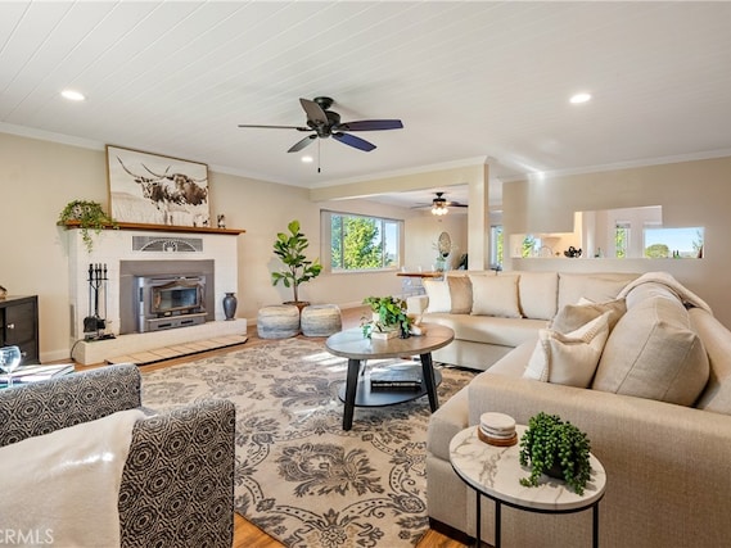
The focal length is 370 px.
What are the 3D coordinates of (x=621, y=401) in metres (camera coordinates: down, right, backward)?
(0.46, 0.92, -1.31)

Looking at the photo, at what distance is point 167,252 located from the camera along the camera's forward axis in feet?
16.2

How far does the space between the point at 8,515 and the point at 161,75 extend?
294 centimetres

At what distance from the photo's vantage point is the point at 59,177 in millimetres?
4291

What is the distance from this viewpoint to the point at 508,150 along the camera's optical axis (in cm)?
474

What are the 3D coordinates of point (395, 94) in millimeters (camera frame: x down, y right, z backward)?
(-1504, 248, -3081)

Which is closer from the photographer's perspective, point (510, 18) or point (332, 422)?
point (510, 18)

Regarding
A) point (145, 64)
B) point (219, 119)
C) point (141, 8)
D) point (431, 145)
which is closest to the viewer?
point (141, 8)

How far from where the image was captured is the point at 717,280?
15.6 ft

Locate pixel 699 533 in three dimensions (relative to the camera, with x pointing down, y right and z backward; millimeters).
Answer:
(813, 1047, -1143)

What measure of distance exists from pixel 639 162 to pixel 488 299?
3.25 meters

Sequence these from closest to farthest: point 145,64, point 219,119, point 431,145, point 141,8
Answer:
point 141,8
point 145,64
point 219,119
point 431,145

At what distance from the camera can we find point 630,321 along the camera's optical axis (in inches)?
61.3

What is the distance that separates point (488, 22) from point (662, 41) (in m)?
1.15

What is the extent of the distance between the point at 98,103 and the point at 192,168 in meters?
1.94

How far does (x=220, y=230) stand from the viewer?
5.39 metres

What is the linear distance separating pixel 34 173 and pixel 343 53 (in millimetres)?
3903

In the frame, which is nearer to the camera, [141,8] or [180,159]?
[141,8]

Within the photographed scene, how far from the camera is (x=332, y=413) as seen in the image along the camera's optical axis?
279cm

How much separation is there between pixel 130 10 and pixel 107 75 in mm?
984

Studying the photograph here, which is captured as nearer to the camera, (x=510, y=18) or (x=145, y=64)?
(x=510, y=18)

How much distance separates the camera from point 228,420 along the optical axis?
1219 millimetres

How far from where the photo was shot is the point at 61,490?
83cm
